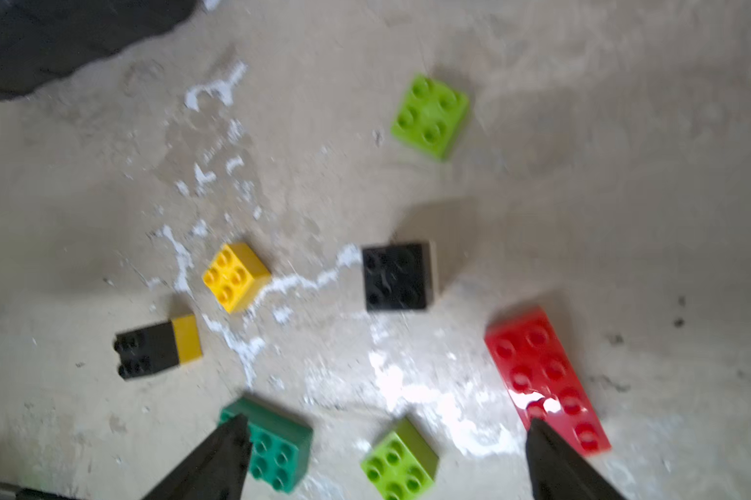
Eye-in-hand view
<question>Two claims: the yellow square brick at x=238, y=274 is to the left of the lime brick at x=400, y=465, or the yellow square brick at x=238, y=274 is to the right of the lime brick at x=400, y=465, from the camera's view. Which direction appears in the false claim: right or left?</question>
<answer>right</answer>
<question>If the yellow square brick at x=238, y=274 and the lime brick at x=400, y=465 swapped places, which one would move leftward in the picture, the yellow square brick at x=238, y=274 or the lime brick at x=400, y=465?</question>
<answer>the lime brick</answer>
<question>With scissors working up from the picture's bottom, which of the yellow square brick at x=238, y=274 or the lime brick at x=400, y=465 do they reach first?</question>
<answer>the lime brick</answer>
